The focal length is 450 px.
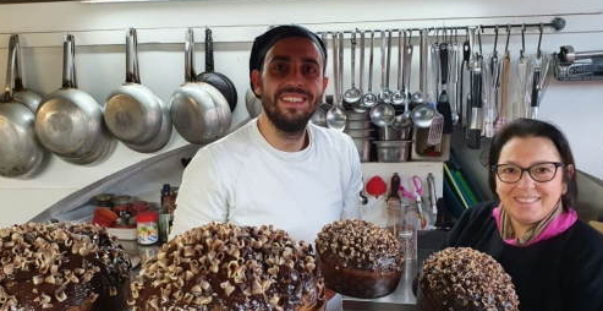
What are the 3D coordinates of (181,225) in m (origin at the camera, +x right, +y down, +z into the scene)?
(-0.37, 0.22, 1.39)

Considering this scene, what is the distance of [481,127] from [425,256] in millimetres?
681

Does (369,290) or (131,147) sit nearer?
(369,290)

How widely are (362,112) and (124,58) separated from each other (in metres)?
1.28

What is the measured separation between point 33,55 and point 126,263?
7.04 feet

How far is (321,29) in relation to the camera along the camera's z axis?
2239 mm

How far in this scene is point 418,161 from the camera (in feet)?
7.77

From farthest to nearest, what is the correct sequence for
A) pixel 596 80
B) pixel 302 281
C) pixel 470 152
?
pixel 470 152
pixel 596 80
pixel 302 281

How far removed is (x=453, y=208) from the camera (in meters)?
2.51

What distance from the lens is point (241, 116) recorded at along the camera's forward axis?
237cm

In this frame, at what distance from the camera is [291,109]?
4.58 feet

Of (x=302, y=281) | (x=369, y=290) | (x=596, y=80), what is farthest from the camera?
(x=596, y=80)

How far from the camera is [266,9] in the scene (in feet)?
7.34

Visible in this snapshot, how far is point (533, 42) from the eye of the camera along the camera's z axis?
7.17 ft

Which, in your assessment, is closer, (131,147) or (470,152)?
(131,147)

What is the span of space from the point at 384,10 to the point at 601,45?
0.98 metres

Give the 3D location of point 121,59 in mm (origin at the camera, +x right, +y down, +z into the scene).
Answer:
(-947, -506, 2358)

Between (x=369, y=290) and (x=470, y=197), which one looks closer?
(x=369, y=290)

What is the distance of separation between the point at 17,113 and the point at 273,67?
151 cm

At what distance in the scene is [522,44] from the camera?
7.10 feet

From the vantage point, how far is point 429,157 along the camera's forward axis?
2.37 meters

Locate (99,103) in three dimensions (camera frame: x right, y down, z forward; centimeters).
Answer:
(-107, -27, 236)

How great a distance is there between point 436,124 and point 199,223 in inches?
54.1
